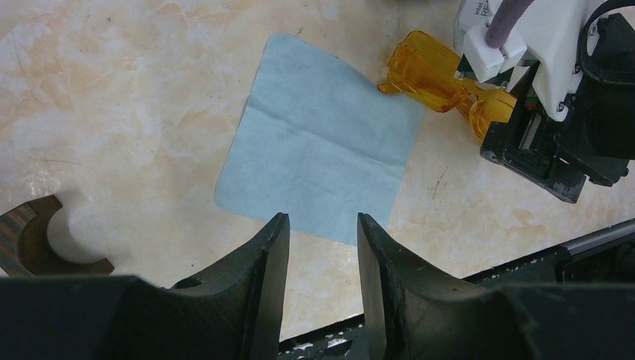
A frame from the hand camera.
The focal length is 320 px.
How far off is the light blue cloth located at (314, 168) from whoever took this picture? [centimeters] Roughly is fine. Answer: Approximately 25 centimeters.
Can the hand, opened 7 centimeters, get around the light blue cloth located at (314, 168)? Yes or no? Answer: no
